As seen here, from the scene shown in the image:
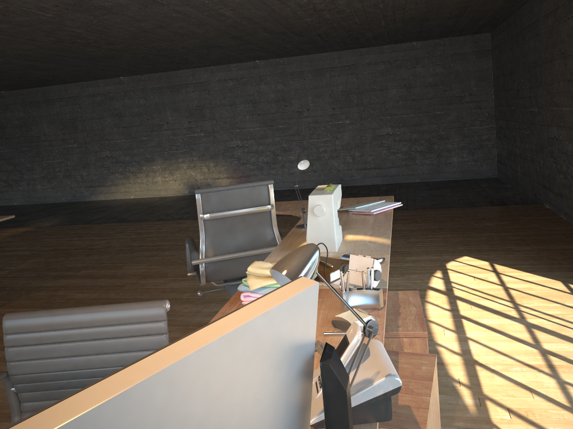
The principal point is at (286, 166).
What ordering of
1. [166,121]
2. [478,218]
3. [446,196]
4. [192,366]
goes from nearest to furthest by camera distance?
[192,366]
[478,218]
[446,196]
[166,121]

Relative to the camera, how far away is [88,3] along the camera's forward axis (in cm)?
437

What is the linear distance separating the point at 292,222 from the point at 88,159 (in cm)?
633

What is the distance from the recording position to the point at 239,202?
9.05ft

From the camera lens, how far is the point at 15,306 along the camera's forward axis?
4.11 meters

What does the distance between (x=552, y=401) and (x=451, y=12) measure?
5.27 metres

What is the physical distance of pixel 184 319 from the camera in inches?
138

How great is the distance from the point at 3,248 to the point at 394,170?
6533 millimetres

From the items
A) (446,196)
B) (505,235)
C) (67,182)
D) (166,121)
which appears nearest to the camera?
(505,235)

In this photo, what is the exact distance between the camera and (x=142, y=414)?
47 cm

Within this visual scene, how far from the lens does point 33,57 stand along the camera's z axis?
6.91 m

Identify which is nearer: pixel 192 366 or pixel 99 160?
pixel 192 366

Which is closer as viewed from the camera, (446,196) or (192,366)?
(192,366)

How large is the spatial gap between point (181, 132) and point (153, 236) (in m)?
4.28

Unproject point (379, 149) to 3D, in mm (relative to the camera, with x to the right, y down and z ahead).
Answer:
(1767, -318, 9425)

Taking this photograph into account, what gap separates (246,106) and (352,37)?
2.91m

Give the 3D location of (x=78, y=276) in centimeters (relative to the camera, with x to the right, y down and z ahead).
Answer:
(-203, 107, 483)

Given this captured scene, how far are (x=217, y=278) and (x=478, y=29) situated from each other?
712 centimetres

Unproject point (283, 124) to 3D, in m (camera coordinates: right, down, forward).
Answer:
(-0.05, -0.84, 9.78)

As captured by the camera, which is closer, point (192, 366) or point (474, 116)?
point (192, 366)

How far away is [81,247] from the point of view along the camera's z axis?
6081 millimetres

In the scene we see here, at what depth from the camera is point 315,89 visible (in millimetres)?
9554

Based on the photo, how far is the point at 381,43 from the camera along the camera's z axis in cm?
880
